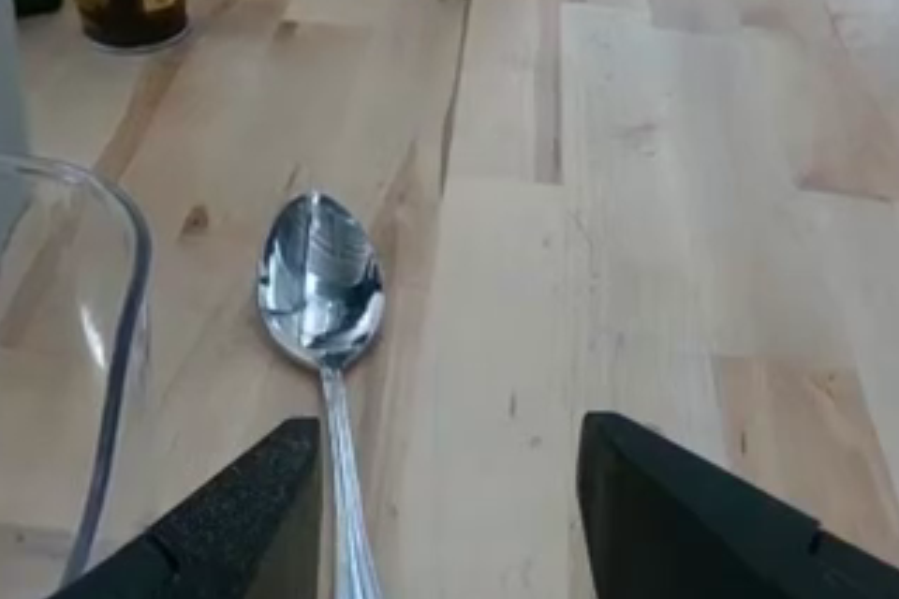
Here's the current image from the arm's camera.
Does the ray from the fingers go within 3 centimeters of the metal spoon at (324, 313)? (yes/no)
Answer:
No
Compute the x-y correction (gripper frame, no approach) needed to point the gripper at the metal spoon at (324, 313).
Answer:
2.4 centimeters left, then 4.1 centimeters down
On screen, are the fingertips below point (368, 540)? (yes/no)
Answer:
No
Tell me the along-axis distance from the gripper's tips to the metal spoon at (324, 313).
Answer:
~15.2 centimeters
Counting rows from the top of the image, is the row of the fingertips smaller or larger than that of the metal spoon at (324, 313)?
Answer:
Larger
